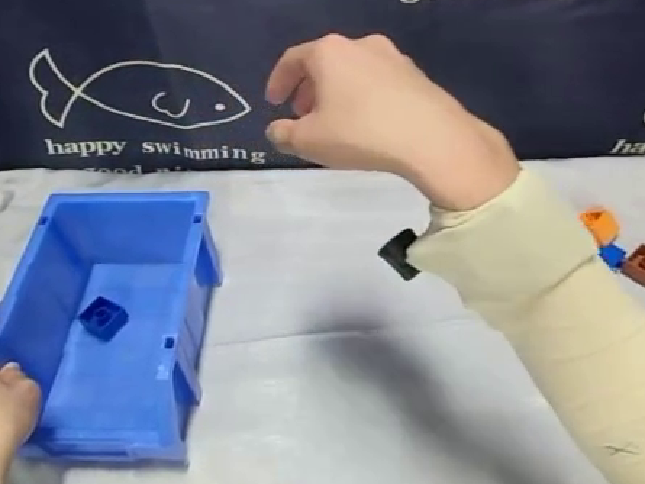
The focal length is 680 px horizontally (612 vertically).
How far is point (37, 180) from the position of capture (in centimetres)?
80.9

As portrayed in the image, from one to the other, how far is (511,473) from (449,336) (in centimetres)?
13.1

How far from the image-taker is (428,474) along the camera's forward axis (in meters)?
0.564

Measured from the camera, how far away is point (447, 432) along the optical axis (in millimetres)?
582

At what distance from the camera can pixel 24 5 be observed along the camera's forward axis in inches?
24.30

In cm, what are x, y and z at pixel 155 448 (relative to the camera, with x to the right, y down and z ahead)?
(-12.7, 17.2, 53.3)

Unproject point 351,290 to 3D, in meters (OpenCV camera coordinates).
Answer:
(0.028, 0.050, 0.657)

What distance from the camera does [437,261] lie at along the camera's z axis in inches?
14.00

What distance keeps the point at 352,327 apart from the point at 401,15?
314 millimetres

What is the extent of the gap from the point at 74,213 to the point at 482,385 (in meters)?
0.411

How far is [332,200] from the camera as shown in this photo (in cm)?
71.1

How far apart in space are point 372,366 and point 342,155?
32.0cm

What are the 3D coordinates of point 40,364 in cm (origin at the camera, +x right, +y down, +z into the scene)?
(-24.8, 11.8, 60.9)

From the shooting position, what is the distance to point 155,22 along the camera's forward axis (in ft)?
1.932

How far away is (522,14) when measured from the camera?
1.897 feet

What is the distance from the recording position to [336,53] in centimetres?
35.9
